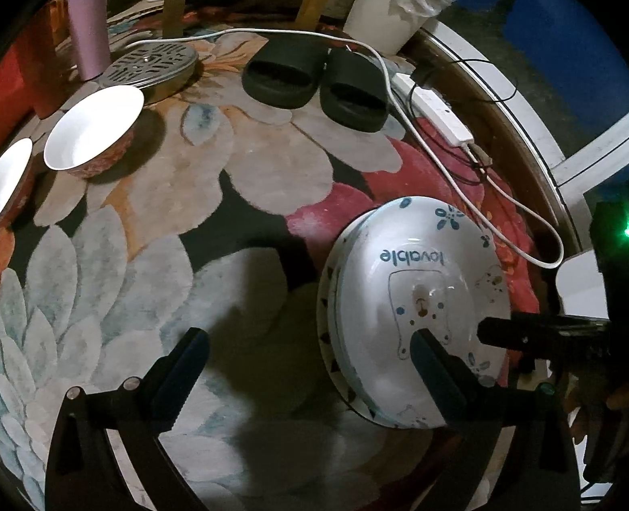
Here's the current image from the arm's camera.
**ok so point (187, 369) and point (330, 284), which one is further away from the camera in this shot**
point (330, 284)

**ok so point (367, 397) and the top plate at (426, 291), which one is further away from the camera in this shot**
the top plate at (426, 291)

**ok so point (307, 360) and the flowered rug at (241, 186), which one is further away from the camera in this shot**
the flowered rug at (241, 186)

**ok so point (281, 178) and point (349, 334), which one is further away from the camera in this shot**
point (281, 178)

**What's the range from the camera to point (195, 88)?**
234 mm

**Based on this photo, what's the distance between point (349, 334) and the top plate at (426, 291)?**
93 mm

